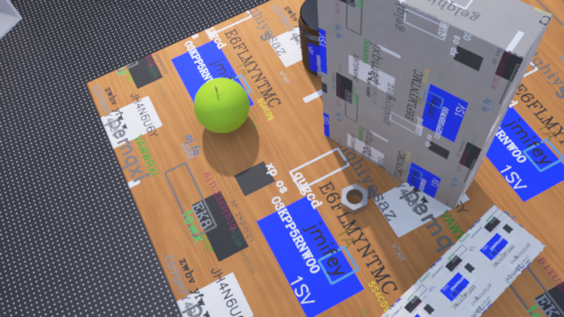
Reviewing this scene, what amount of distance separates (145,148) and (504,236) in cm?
47.7

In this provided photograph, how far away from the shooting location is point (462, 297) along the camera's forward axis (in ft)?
1.883

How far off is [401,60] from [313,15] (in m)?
0.234

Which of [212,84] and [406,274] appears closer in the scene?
[406,274]

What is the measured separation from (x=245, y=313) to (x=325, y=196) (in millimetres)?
178

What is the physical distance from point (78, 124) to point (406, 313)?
161.9 cm

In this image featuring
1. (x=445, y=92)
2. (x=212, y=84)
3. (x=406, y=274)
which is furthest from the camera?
(x=212, y=84)

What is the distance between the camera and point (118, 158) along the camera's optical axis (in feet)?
2.543

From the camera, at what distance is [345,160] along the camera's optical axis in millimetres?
739

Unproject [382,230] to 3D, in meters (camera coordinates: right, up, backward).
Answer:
(0.125, -0.090, -0.688)

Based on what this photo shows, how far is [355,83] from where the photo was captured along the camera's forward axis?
1.994ft

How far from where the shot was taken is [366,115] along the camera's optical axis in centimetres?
64.7

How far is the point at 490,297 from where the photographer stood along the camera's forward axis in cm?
57.1

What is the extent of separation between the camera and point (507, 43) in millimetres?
434

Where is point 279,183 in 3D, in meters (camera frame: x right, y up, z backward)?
(-0.004, -0.033, -0.732)

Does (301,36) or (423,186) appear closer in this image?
(423,186)

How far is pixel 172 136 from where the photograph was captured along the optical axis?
0.783 meters

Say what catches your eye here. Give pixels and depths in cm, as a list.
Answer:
- nut [355, 191]: 70.6 cm
- box [423, 82]: 52.9 cm
